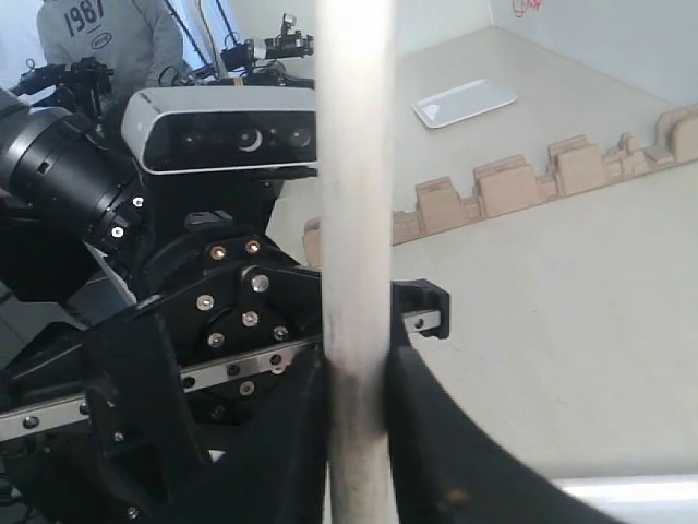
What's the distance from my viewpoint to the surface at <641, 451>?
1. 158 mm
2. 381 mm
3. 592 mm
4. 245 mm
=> 2
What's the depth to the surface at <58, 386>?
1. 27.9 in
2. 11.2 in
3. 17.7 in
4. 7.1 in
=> 4
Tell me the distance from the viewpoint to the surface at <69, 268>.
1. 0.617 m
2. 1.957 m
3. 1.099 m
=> 2
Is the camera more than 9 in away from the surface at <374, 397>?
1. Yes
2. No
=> 2
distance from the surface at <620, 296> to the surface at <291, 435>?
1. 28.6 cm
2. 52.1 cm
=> 2
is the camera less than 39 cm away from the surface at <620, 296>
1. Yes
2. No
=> 2
